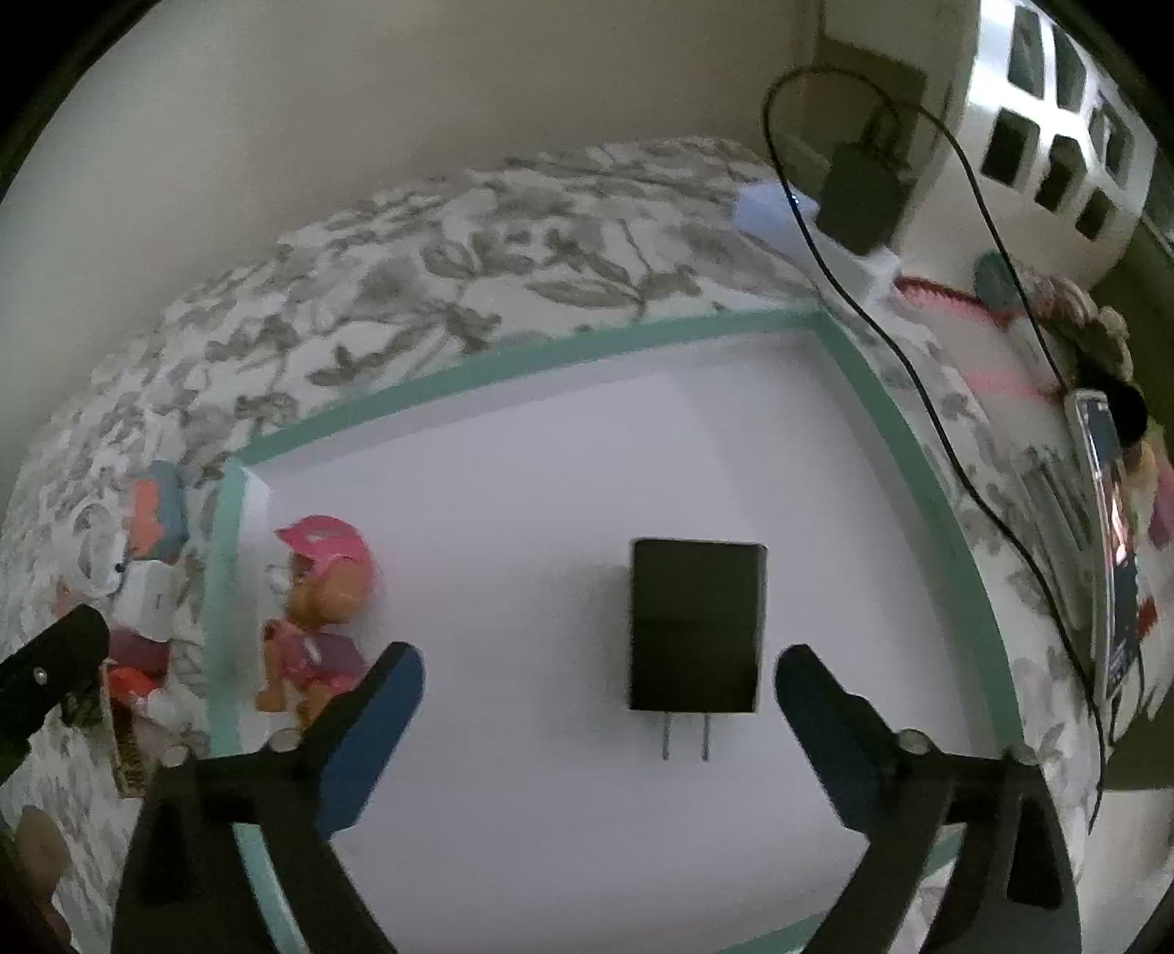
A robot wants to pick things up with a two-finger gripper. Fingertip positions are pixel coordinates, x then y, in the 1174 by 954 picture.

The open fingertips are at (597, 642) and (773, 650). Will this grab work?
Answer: Yes

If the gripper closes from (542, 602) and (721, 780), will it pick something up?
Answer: No

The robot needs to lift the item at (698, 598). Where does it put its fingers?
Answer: [[594, 632], [776, 639]]

